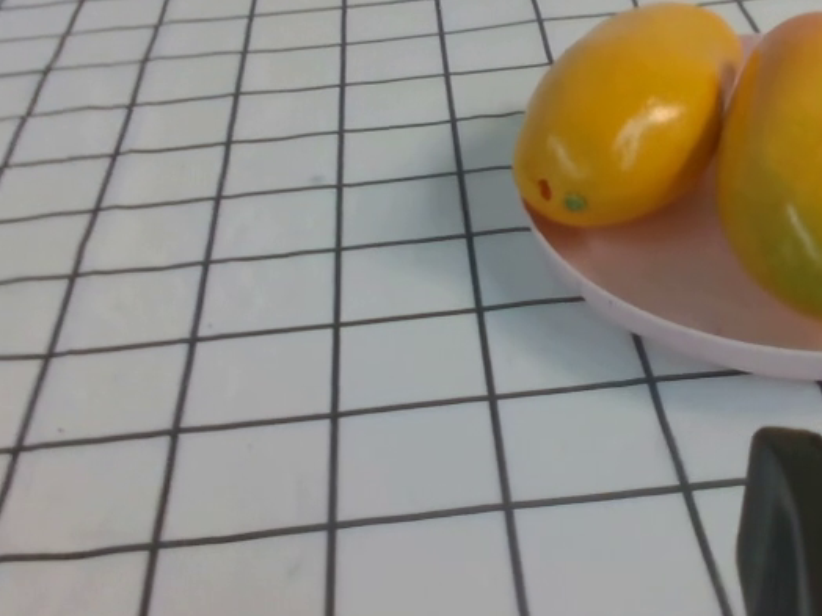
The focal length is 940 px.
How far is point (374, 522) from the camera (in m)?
0.260
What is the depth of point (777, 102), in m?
0.287
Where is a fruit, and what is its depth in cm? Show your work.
Pixel: (618, 135)
Edge pixels: (537, 88), (715, 140)
Size in pixels = √((715 - 537)² + (140 - 88)²) = 185 px
True size ≈ 6.1 cm
Distance from the camera = focal length × true size / size in pixels = 940 × 6.1 / 185 = 31.0 cm
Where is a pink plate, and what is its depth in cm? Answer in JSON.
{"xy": [661, 276], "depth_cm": 31.8}
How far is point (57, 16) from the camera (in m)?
0.522
